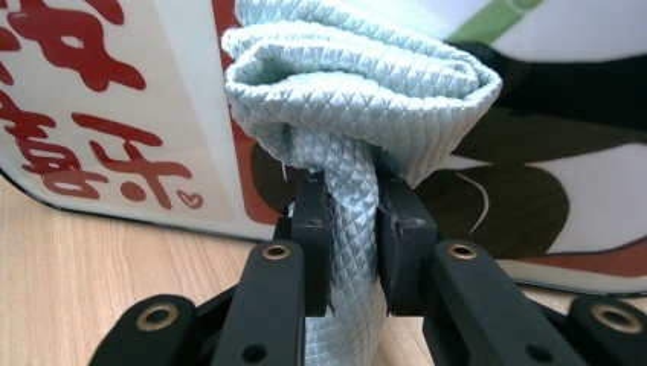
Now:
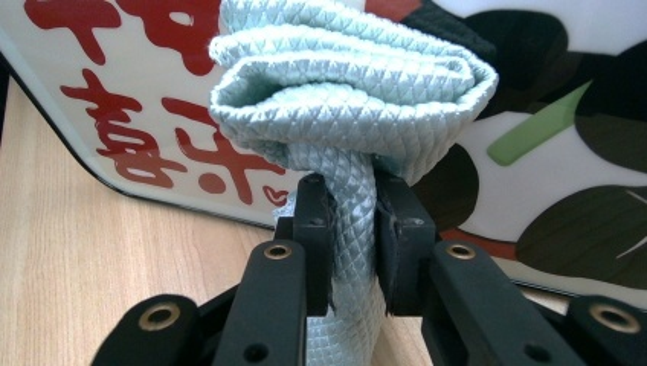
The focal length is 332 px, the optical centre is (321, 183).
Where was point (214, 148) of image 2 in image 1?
[127, 158]
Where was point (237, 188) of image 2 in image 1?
[155, 194]
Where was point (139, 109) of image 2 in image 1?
[53, 125]
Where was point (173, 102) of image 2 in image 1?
[81, 117]
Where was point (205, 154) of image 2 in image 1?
[120, 165]
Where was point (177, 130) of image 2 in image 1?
[91, 143]
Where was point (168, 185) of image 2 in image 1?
[95, 196]
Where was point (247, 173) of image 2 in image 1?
[161, 179]
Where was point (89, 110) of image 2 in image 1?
[7, 128]
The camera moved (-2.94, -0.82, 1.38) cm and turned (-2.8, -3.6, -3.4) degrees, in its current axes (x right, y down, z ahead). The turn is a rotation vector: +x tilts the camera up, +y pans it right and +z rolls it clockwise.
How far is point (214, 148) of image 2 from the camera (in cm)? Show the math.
In image 1: (127, 158)
Lens distortion: small
Without the rotation = (127, 158) rotated by (2.8, 3.6, 3.4) degrees = (155, 132)
Parallax in x = 155 − 214 = -59 px
Pixels from centre = 155 − 321 = -166 px
Depth = (focal length × move right − pixels from centre × move ahead) / parallax = (332 × (-2.94) − (-166) × 1.38) / (-59) = (-976.08 − (-229.08)) / (-59) = -747 / (-59) = 12.7 cm
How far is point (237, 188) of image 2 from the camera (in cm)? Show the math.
In image 1: (155, 194)
Lens distortion: small
Without the rotation = (155, 194) rotated by (2.8, 3.6, 3.4) degrees = (180, 169)
Parallax in x = 180 − 237 = -57 px
Pixels from centre = 180 − 321 = -141 px
Depth = (focal length × move right − pixels from centre × move ahead) / parallax = (332 × (-2.94) − (-141) × 1.38) / (-57) = (-976.08 − (-194.58)) / (-57) = -781.5 / (-57) = 13.7 cm
